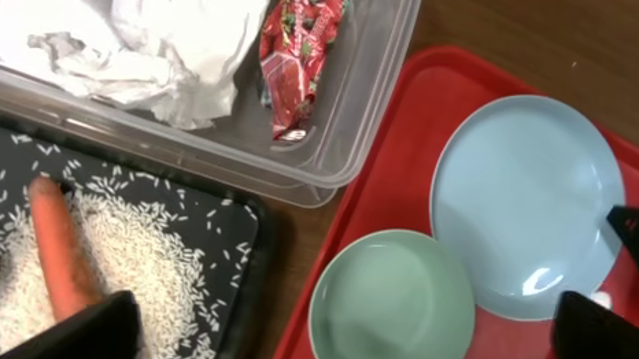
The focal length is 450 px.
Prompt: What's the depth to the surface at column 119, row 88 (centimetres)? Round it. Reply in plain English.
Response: The depth is 28 cm.

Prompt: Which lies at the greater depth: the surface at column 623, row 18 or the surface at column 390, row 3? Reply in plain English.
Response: I think the surface at column 623, row 18.

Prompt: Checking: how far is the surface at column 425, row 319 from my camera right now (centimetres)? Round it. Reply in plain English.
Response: Estimated at 35 cm.

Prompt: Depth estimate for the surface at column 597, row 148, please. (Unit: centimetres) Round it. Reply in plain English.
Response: Somewhere near 38 cm.

